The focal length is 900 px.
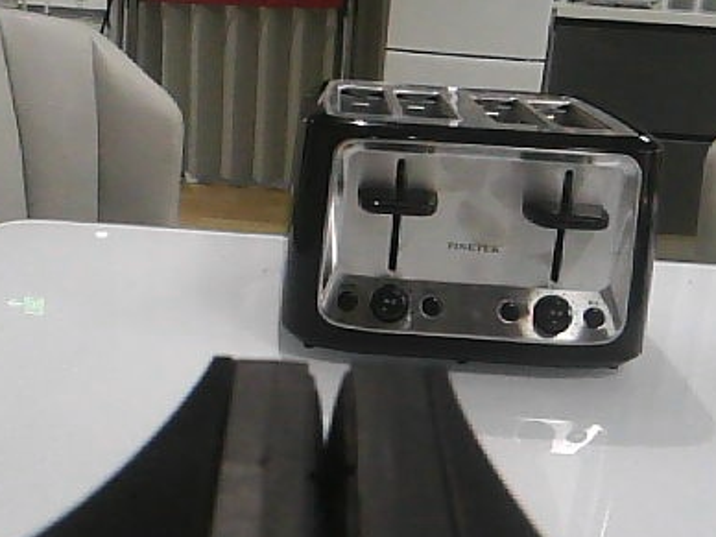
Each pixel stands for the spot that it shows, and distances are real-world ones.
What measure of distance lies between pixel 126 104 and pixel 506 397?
111.4cm

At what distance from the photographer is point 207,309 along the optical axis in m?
0.73

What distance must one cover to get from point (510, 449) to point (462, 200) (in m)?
0.17

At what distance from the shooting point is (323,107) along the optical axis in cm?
65.8

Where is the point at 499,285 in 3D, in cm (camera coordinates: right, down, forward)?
(9.9, 1.1, 64.2)

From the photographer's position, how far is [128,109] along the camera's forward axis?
1.54 meters

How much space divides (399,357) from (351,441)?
1.845 ft

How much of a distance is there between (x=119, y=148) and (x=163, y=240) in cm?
73.2

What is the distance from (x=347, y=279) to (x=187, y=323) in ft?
0.46

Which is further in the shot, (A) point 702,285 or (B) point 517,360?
(A) point 702,285

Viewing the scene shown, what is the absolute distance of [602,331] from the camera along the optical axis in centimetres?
64.3

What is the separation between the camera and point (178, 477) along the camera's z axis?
0.09m

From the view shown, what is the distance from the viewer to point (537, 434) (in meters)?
0.57

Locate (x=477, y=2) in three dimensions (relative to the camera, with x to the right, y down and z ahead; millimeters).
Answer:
(410, -915, 3091)

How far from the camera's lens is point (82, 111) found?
1.53 m

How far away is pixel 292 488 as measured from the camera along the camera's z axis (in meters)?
0.09

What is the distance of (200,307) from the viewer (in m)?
0.73

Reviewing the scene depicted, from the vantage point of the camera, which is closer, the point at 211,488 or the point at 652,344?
the point at 211,488

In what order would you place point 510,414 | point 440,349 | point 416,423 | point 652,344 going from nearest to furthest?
point 416,423 → point 510,414 → point 440,349 → point 652,344

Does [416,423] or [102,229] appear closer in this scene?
[416,423]

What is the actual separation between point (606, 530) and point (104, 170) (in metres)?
1.26

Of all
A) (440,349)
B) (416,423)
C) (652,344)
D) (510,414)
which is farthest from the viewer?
(652,344)

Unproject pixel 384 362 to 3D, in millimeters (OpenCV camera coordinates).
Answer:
(18, 65, 632)
